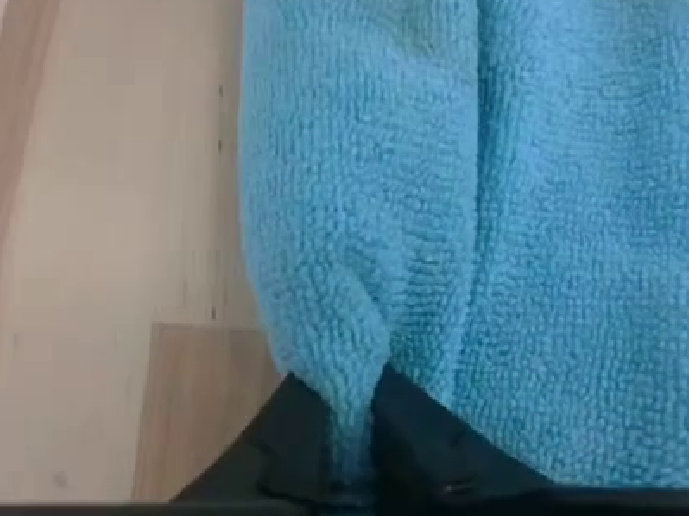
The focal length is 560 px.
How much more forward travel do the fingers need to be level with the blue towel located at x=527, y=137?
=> ~3.2cm
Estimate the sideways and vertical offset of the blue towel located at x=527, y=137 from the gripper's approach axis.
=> right by 4.6cm, up by 4.3cm
